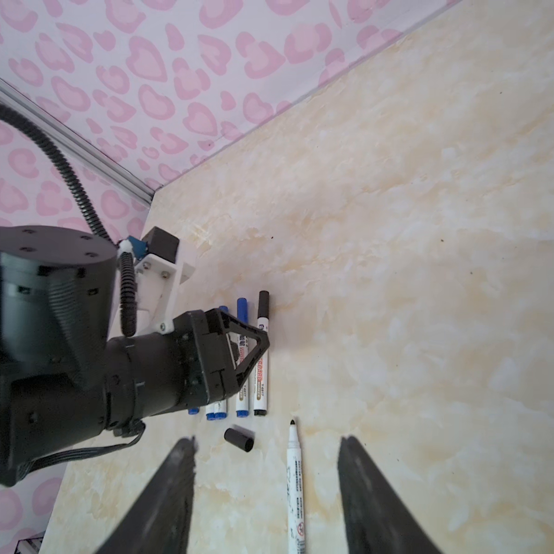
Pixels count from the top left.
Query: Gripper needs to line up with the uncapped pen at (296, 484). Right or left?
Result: right
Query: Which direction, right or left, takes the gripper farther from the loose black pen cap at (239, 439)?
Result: right
